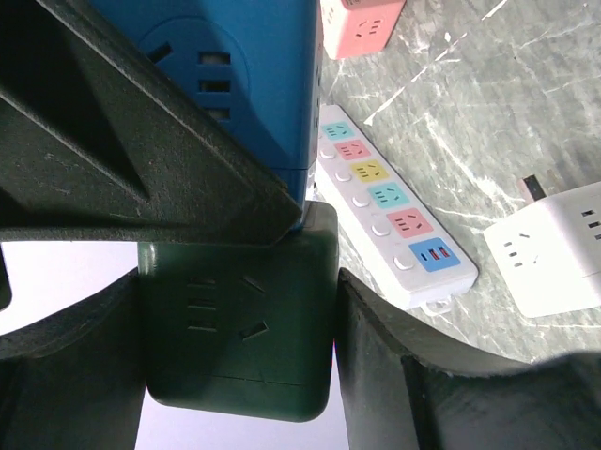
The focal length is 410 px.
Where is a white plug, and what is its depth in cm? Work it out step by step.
Location: (577, 247)
Edges: (557, 194), (598, 305)
Size in pixels = sqrt((598 - 557)**2 + (305 - 194)**2) = 118 px
True size ~ 5.7 cm
Distance = focal length * true size / size in pixels = 410 * 5.7 / 118 = 19.8 cm
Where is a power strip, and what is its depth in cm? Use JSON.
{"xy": [422, 269], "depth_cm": 34.9}
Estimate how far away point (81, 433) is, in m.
0.084
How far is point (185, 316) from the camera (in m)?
0.113
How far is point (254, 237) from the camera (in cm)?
9.3
